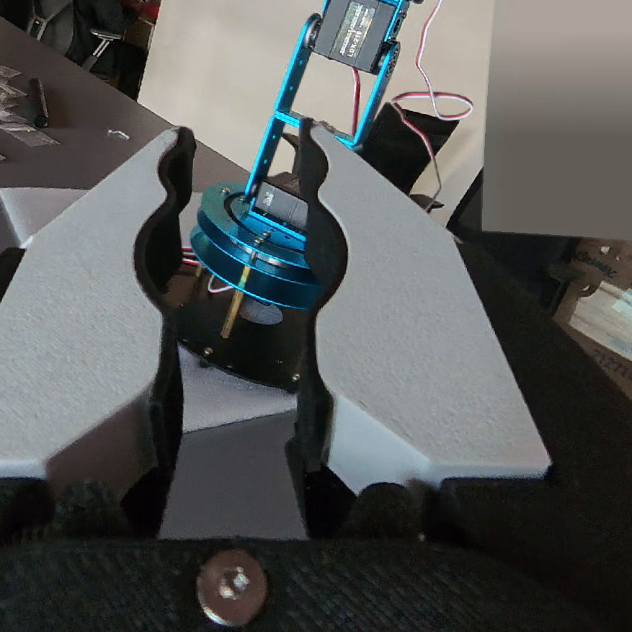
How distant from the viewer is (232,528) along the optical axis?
284 mm

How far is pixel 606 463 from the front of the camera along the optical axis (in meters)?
0.073

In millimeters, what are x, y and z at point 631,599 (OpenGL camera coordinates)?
(27, -23, -64)

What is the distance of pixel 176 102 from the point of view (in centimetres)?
350.6

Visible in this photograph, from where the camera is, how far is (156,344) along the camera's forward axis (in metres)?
0.078

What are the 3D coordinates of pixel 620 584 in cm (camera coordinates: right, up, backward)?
(2.7, -2.3, -6.5)

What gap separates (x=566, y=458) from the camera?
0.240ft

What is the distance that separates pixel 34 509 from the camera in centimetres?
6.6

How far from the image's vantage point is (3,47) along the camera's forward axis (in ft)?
2.632

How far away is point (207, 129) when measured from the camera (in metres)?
3.420

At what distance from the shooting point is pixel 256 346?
38.1 centimetres
